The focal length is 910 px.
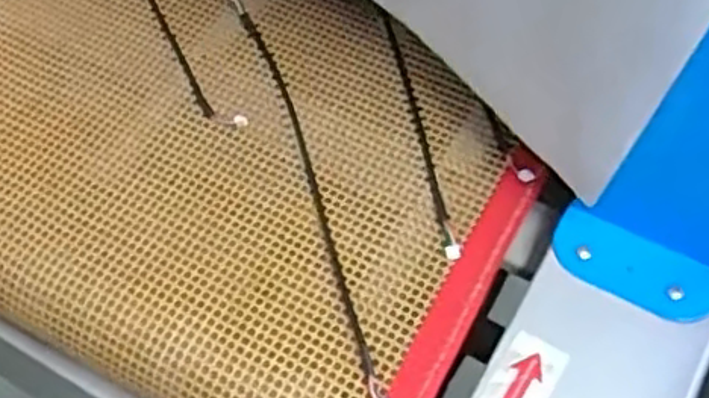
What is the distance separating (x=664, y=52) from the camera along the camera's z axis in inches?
14.69

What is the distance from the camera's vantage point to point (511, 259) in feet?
1.599

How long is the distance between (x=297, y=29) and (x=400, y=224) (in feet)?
0.496

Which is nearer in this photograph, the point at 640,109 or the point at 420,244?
the point at 640,109

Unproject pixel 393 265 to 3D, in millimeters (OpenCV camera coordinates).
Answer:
(19, 34, 466)

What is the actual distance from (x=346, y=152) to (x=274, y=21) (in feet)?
0.354

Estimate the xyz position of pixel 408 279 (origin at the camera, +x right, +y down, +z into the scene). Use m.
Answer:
(0.027, 0.040, 0.463)

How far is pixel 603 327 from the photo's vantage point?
17.50 inches

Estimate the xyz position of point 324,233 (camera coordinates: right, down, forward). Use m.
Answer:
(-0.016, 0.018, 0.479)

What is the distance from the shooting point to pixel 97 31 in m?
0.549

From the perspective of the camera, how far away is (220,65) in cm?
53.9

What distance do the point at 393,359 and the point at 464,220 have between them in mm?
90

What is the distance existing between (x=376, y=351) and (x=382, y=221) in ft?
0.247

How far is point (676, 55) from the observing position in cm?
36.9

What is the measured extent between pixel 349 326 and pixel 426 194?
0.290 feet

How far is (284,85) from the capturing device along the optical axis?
0.536 metres

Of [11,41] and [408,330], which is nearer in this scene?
[408,330]

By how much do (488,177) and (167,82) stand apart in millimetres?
192

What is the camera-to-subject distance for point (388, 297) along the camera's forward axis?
45.6 cm

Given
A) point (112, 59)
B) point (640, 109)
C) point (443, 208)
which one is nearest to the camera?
point (640, 109)

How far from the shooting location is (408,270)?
1.528ft

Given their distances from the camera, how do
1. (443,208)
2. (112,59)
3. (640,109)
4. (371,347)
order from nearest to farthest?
1. (640,109)
2. (371,347)
3. (443,208)
4. (112,59)

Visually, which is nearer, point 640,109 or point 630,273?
point 640,109
